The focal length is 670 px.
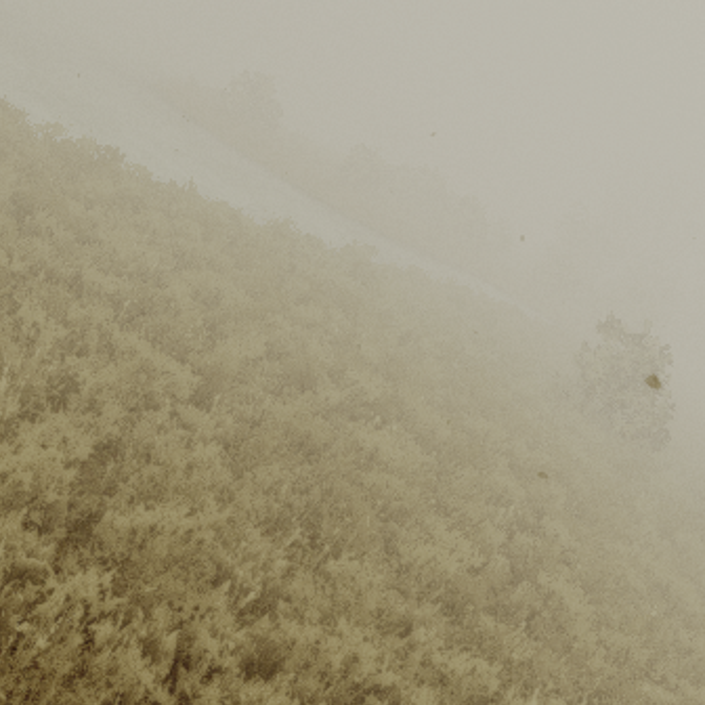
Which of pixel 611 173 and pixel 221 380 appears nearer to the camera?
pixel 221 380

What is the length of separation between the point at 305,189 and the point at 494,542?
2029 cm

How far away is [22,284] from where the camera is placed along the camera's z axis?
7759 millimetres

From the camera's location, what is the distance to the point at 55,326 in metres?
7.11

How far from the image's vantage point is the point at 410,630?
6.49 metres

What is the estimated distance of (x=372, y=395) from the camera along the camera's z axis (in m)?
9.73

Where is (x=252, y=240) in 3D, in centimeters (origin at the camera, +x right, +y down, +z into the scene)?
(-199, -239, 1409)

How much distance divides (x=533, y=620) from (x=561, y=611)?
314mm

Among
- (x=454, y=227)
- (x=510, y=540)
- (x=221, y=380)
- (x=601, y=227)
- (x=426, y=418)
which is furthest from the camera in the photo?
(x=601, y=227)

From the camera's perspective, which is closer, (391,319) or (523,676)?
(523,676)

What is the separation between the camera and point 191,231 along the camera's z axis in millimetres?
12283

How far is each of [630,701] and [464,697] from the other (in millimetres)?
2126

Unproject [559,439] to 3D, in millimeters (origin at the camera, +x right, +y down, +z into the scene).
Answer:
(4230, 1710, 13526)

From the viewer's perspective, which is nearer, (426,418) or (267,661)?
(267,661)

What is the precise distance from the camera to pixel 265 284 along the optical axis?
11.8 m

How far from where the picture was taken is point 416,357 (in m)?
13.8

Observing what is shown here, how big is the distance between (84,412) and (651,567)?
781cm

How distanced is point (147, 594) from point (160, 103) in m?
24.4

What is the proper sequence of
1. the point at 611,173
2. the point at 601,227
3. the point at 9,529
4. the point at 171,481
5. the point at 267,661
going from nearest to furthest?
1. the point at 9,529
2. the point at 267,661
3. the point at 171,481
4. the point at 601,227
5. the point at 611,173

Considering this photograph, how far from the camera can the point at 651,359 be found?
15363mm

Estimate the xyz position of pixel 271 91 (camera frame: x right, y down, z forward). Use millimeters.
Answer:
(-3628, -12064, 30151)
